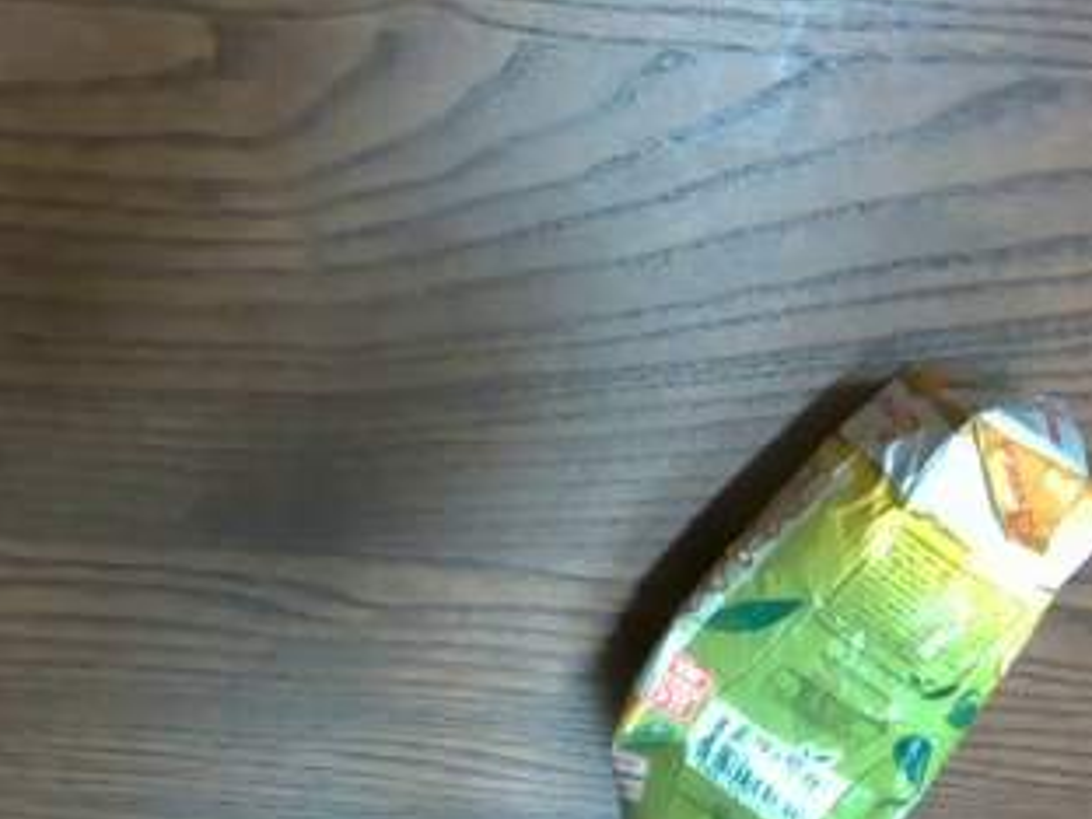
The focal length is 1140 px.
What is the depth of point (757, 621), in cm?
25.4
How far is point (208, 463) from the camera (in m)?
0.28
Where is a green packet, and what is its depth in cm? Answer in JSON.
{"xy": [845, 638], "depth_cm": 24.5}
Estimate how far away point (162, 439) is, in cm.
27.6
